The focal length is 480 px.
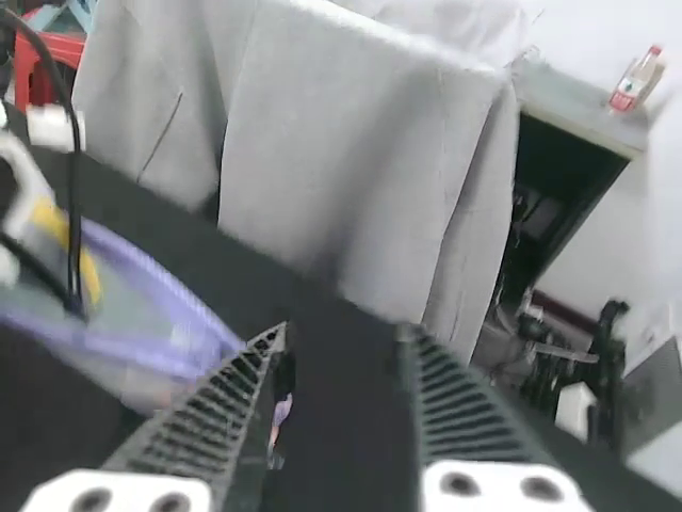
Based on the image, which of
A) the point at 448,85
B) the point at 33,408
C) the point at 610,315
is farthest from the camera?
the point at 610,315

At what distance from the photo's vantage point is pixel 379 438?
1.202 ft

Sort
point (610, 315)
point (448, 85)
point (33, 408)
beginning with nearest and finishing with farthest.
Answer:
1. point (33, 408)
2. point (448, 85)
3. point (610, 315)

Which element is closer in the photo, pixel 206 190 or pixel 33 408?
pixel 33 408

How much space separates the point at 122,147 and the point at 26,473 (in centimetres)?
39.6

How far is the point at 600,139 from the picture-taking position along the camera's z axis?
131.9cm

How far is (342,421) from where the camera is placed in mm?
367

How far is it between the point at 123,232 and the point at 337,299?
0.207m

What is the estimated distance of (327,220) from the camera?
513 millimetres

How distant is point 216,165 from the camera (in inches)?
22.33

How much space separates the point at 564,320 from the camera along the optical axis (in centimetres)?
178.7

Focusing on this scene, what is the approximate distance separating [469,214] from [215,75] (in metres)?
0.312

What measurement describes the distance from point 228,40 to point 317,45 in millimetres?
108

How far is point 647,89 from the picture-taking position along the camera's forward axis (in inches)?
56.10

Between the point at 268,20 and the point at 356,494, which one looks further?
the point at 268,20

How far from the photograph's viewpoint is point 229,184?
54.3cm

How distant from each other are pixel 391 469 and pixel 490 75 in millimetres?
341

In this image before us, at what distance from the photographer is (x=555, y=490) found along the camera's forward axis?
75 mm

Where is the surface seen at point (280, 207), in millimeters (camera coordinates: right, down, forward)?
(-76, -54, 525)

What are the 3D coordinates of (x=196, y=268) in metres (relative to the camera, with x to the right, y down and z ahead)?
(-0.139, 0.011, 0.436)

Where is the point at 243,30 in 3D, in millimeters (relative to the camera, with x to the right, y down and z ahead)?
(-107, -227, 484)

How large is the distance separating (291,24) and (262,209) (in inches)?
7.44
